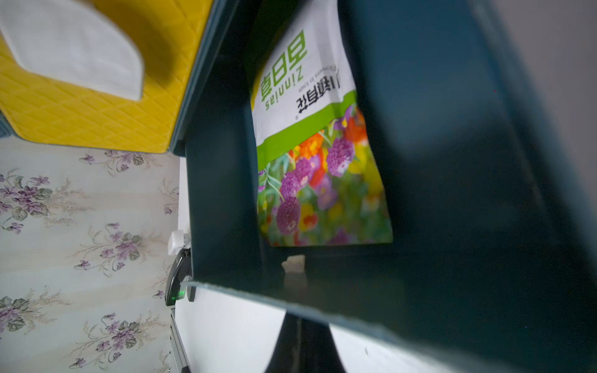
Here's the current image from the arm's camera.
Please tell me whether the spot at (306, 52) or the spot at (55, 190) is farther from the camera.
Answer:
spot at (55, 190)
Please tell me whether the spot at (319, 110) or the spot at (252, 360) is farther from the camera.
Answer:
spot at (252, 360)
Please tell me whether the spot at (487, 71) or the spot at (74, 138) is farther from the camera.
Answer:
spot at (74, 138)
Range to the spot at (139, 33)? I need it in inches.
Answer:
3.0
Judging from the image, how far is the spot at (252, 360) from the spot at (487, 71)? I need it in inches.
Answer:
10.4
How distant is the spot at (55, 190) from the spot at (139, 33)? I need it in inches.
Answer:
24.4
